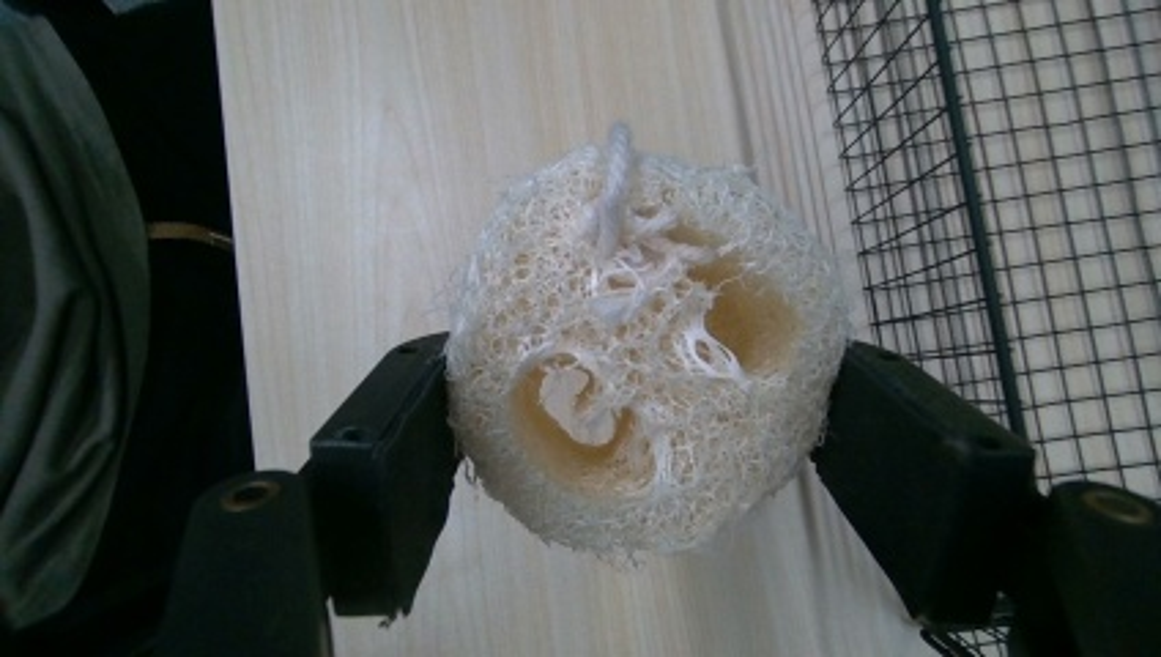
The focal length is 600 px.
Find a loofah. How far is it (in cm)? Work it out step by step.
Pixel: (647, 343)
Edge pixels: (569, 545), (709, 170)
Size in pixels = sqrt((709 - 569)^2 + (545 - 170)^2) = 400 px
True size ≈ 5.6 cm
Depth = focal length * true size / size in pixels = 600 * 5.6 / 400 = 8.4 cm
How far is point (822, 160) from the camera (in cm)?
23.3
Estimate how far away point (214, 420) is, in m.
0.329
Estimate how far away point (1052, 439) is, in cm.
21.9
